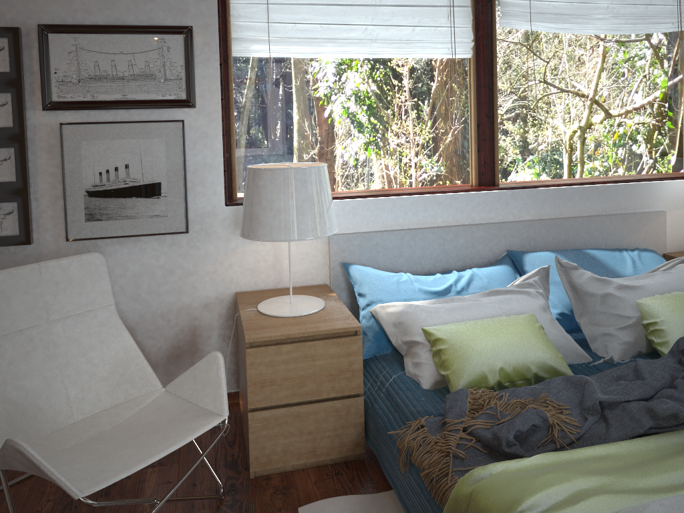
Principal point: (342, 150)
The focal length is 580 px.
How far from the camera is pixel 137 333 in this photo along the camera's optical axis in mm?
2576

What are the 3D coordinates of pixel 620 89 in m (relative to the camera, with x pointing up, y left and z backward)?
(0.34, -1.57, -3.28)

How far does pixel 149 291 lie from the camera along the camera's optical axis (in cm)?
258

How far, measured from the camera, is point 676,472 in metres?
1.43

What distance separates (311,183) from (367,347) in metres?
0.73

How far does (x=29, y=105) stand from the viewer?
2.45 meters

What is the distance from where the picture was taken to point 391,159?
2.97m

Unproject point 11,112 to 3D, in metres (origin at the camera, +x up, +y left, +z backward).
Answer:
(0.16, 1.36, -2.40)

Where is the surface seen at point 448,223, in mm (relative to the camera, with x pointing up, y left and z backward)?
(-363, -531, -2907)

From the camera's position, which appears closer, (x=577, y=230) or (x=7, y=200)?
(x=7, y=200)

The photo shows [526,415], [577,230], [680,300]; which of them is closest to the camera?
[526,415]

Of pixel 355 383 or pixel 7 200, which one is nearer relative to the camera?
pixel 355 383

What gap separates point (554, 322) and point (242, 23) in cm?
189

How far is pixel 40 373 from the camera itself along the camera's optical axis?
1963 mm

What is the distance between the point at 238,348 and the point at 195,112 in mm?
1073

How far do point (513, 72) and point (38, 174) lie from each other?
2353 mm

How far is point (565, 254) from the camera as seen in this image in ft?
9.41

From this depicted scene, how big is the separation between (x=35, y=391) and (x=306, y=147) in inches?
59.2

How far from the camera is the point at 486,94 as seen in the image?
308 cm

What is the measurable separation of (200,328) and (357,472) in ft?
3.11

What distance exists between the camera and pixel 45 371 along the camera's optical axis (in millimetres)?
1977

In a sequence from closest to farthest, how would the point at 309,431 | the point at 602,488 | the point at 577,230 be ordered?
the point at 602,488
the point at 309,431
the point at 577,230

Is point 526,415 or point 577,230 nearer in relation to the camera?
point 526,415
